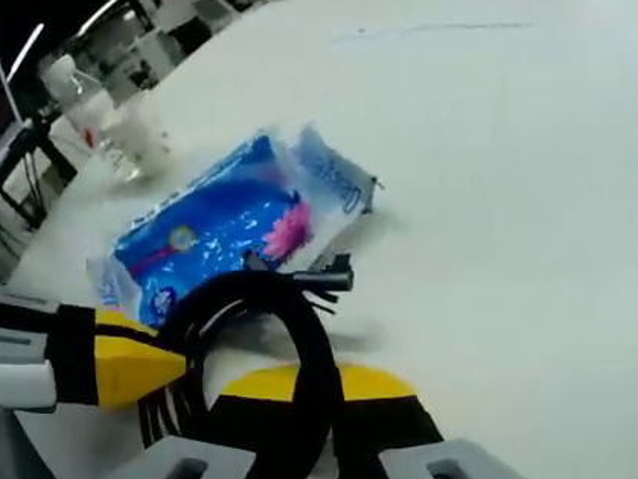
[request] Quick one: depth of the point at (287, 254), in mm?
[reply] Approx. 178 millimetres
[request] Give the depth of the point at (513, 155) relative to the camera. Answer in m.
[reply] Approx. 0.177 metres
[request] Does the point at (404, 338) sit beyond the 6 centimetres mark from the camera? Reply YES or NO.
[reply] YES
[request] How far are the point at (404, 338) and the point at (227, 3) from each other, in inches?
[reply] Approx. 110.0 inches
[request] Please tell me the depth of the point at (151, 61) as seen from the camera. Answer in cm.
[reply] Approx. 306.3 centimetres
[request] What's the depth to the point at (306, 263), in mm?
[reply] Approx. 168 millimetres
